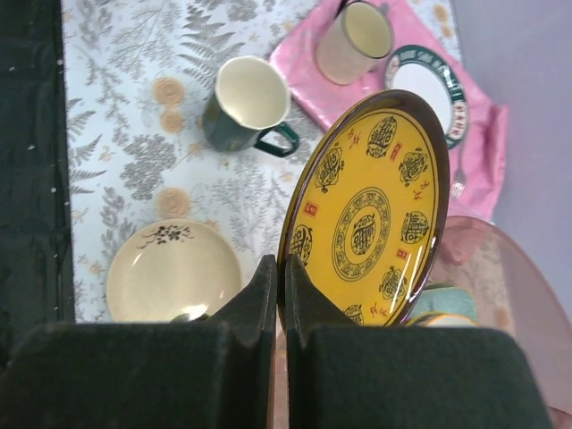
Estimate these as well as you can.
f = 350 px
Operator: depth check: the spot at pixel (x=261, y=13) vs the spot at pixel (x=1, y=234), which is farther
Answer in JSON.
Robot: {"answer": "spot at pixel (x=261, y=13)"}
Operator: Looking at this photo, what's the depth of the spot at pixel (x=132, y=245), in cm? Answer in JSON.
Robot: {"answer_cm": 39.2}
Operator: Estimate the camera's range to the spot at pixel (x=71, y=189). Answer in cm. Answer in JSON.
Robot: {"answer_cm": 38.3}
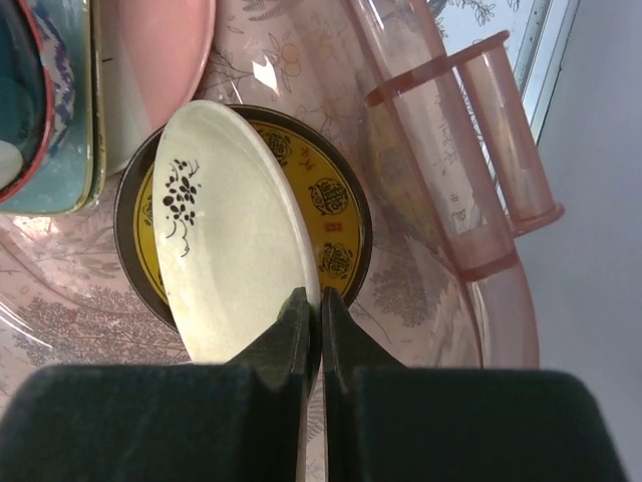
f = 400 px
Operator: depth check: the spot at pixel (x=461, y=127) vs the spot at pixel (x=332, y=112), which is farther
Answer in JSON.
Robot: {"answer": "spot at pixel (x=332, y=112)"}
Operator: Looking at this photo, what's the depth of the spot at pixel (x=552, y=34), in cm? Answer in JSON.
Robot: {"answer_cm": 23.2}
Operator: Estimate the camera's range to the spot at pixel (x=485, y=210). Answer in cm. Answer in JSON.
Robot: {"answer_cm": 8.3}
